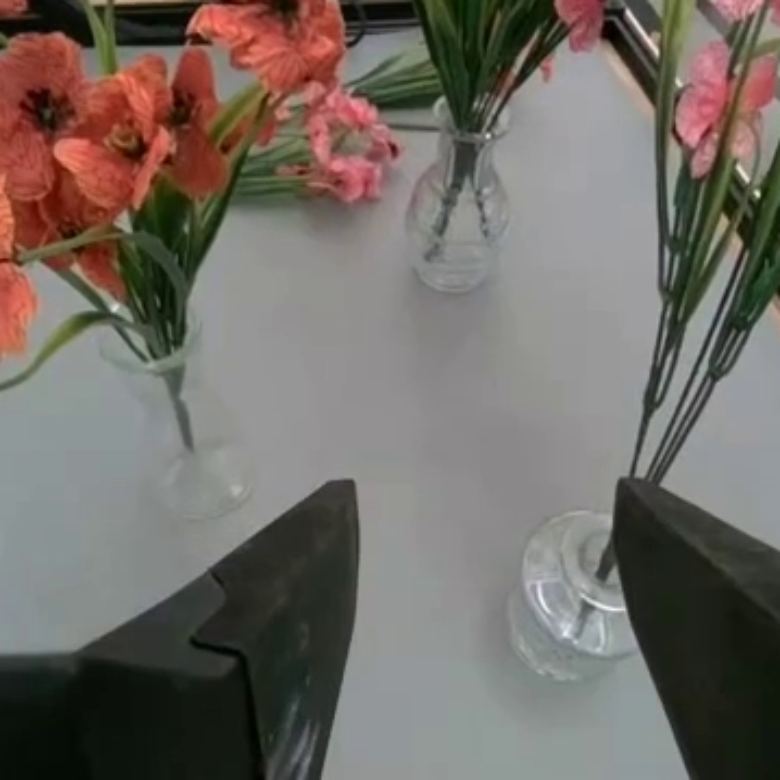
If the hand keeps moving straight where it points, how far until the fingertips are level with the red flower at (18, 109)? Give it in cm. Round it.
12cm.

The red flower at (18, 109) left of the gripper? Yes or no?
Yes.

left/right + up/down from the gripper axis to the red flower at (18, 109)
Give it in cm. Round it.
12cm to the left, 6cm up.

